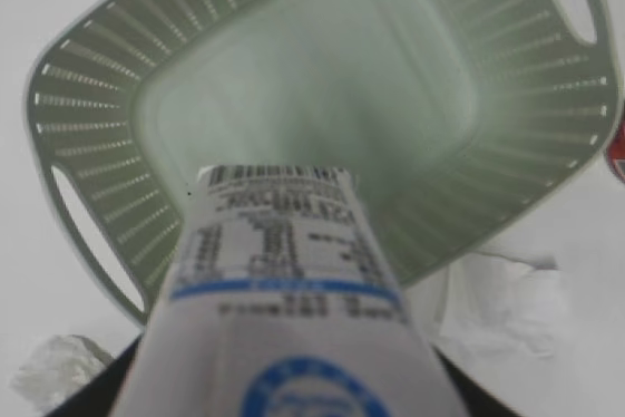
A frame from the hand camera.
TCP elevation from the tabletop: 187 mm.
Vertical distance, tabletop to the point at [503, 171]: 55 mm.
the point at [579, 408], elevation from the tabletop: 0 mm.
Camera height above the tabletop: 303 mm.
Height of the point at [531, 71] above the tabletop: 52 mm.
